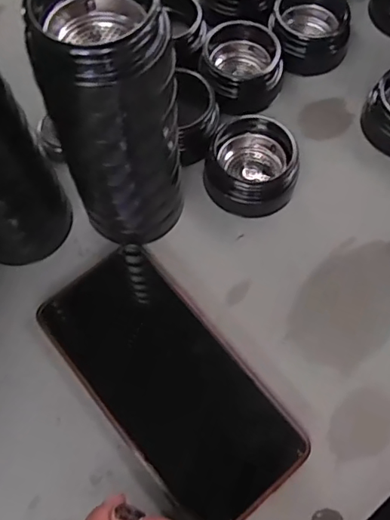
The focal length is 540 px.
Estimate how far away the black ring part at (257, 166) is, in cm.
36.4
